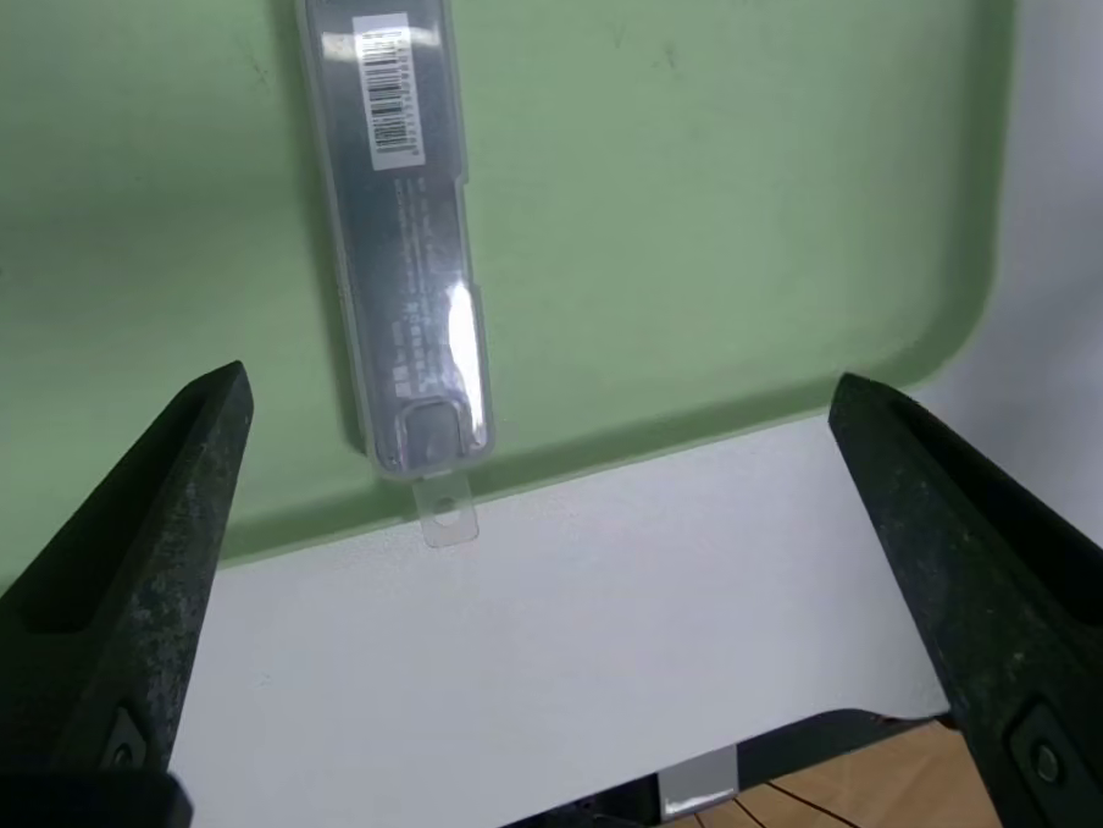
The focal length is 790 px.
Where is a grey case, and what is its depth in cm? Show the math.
Location: (402, 228)
Opposite edges: (332, 234), (464, 218)
Span in the image = sqrt((464 - 332)**2 + (234 - 218)**2) = 133 px
Actual span ~ 3.3 cm
Depth = focal length * actual span / span in the image = 790 * 3.3 / 133 = 19.6 cm
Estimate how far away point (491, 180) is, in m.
0.214
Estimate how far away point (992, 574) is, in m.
0.083
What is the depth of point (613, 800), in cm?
44.7
